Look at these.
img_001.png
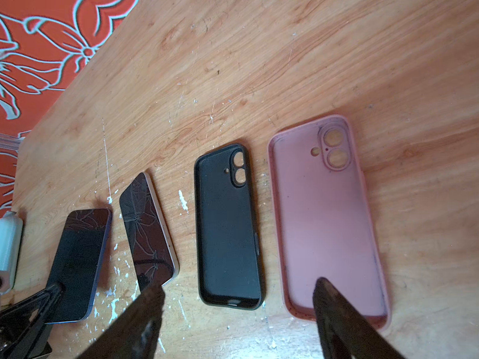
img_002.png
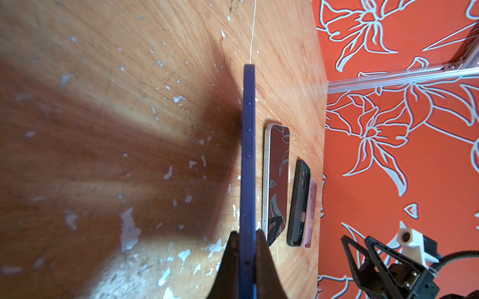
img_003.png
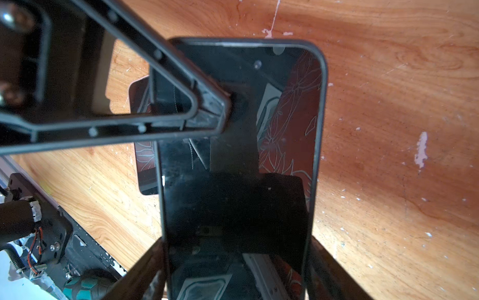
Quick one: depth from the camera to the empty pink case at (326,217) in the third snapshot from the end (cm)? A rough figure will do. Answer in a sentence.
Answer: Along the camera's viewing axis, the empty pink case at (326,217) in the third snapshot from the end is 17 cm out.
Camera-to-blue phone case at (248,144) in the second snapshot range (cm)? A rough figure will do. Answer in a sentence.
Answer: The blue phone case at (248,144) in the second snapshot is at a depth of 10 cm.
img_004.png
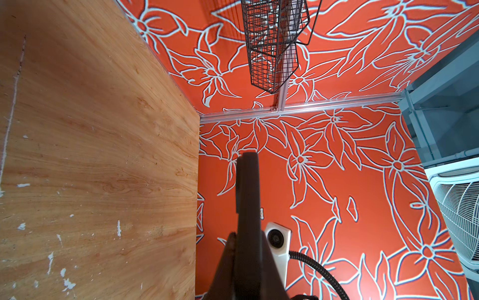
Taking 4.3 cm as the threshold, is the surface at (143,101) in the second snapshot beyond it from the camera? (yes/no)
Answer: yes
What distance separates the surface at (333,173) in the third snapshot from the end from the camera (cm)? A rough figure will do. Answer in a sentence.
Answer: The distance between the lens and the surface at (333,173) in the third snapshot from the end is 67 cm.
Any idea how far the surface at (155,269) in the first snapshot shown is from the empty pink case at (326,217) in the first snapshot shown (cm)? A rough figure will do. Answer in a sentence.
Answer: A straight line from the surface at (155,269) in the first snapshot shown to the empty pink case at (326,217) in the first snapshot shown would be 21 cm long.
